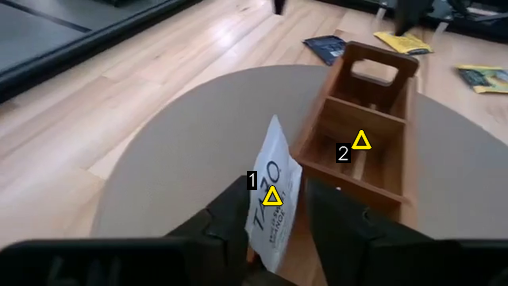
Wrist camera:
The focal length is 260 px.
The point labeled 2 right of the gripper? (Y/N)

Y

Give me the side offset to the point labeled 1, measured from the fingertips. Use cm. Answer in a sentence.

Measured sideways from the fingers, the position of the point labeled 1 is 0.3 cm to the left.

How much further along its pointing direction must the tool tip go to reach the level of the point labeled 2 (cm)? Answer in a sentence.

Only counting the approach direction, the point labeled 2 is forward of the fingertip plane by 11.0 cm.

